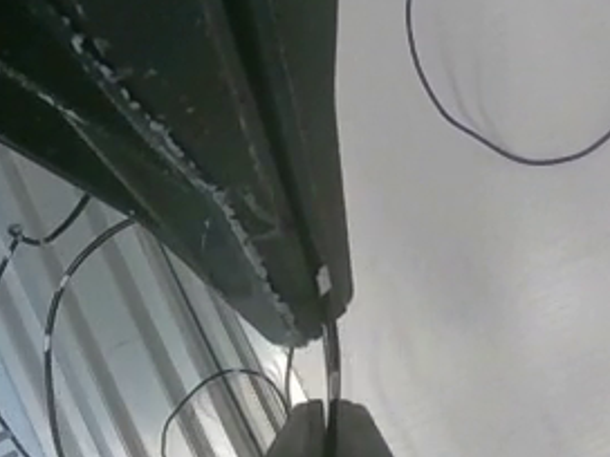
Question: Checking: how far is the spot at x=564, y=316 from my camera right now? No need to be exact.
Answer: The depth is 0.35 m.

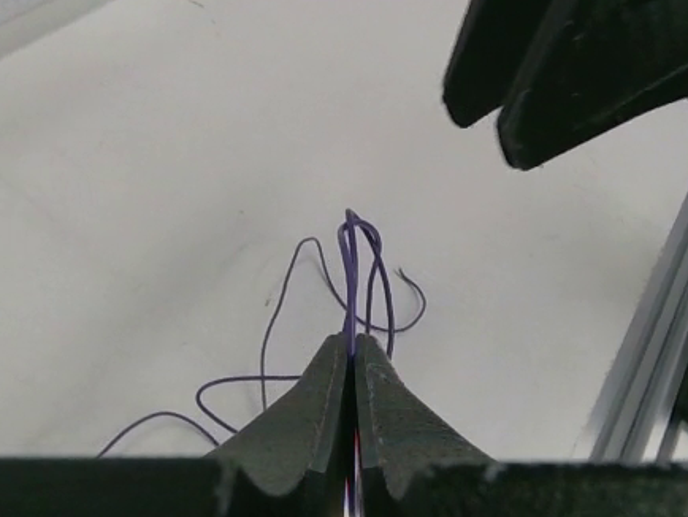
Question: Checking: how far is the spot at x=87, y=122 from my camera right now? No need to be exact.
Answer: The depth is 0.42 m.

